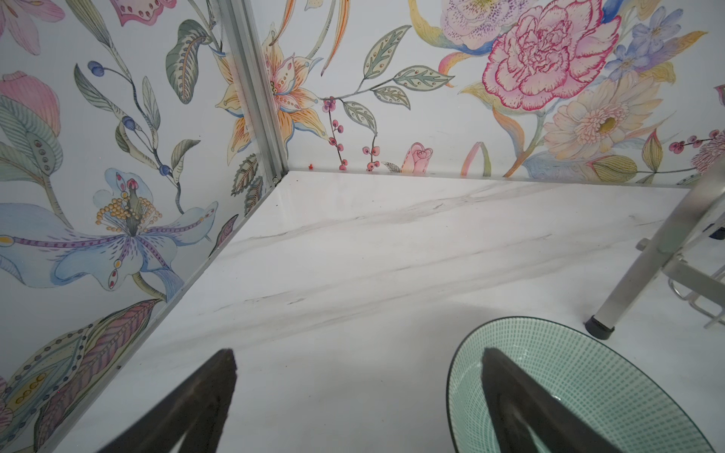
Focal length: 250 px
tcp to the green bowl seen at (x=590, y=378) along the approach axis, how far
[cm] Digits only.
3.1
how far left or right do the fingers have to go to be in line with the green bowl seen at (x=590, y=378)
[cm] Digits only. Count right as positive.
+13.7
Need the vertical delta between the gripper's pointing axis and the green bowl seen at (x=590, y=378) in gripper coordinates. [cm] Digits only. Positive means up.
-5.7
